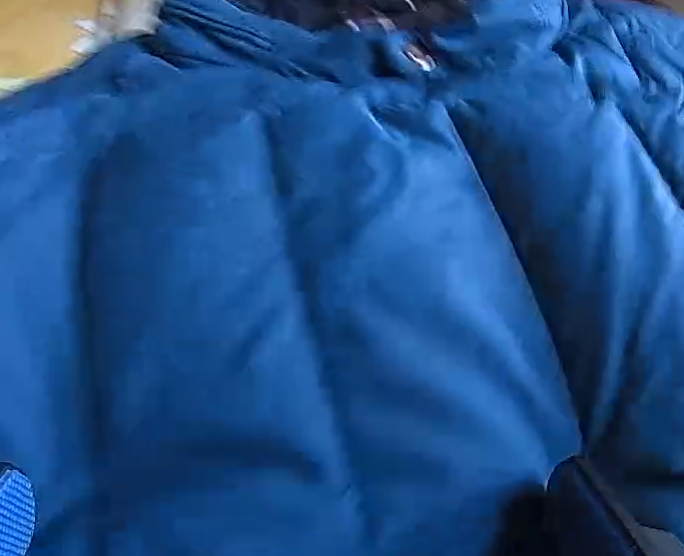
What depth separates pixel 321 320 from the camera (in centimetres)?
11.5

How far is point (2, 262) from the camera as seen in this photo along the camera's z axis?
117 millimetres

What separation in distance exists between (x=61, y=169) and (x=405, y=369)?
0.312 ft

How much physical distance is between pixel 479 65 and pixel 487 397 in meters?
0.153

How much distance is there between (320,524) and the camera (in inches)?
3.76

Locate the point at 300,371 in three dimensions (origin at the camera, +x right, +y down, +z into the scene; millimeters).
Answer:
(-7, 16, 108)

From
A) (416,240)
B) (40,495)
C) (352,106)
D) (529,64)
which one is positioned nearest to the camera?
(40,495)

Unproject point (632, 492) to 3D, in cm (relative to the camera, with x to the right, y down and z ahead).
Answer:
(5.4, 3.9, 10.0)

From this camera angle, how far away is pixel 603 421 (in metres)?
0.109

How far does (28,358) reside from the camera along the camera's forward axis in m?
0.108

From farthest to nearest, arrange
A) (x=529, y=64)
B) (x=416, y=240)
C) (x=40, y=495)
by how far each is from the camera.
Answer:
(x=529, y=64)
(x=416, y=240)
(x=40, y=495)

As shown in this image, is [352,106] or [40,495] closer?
[40,495]

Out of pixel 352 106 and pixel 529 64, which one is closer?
pixel 352 106

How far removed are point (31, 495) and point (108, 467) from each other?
1.5 cm

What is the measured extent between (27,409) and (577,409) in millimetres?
105

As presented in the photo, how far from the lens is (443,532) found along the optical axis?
96 mm

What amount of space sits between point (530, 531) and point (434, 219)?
6.9cm

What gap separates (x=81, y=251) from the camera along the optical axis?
0.404 feet

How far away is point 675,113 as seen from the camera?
0.199 meters

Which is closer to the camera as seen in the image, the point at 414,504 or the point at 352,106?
the point at 414,504

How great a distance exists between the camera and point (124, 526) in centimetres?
9.4

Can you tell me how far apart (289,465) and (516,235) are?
0.077m

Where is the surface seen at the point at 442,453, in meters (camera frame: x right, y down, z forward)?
(0.018, 0.030, 0.103)
